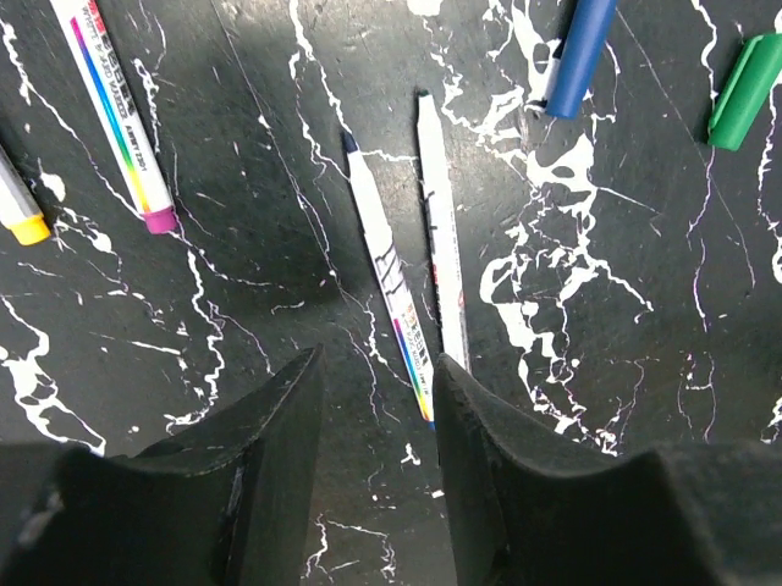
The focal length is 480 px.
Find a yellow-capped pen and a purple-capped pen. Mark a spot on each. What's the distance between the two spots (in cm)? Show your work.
Yellow-capped pen: at (18, 210), depth ≈ 14.4 cm
Purple-capped pen: at (116, 116), depth ≈ 13.8 cm
Difference in the image plane ≈ 4.3 cm
Depth difference = 14.4 - 13.8 = 0.6 cm
Straight-line distance = √(difference in the image plane² + depth difference²) = √(4.3² + 0.6²) = 4.3 cm
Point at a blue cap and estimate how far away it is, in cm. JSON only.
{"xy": [577, 55], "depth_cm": 15.7}
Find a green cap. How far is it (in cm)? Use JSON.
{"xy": [741, 92], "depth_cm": 17.6}
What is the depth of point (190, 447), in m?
0.072
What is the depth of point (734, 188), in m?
0.203
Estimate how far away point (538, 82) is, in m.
0.167
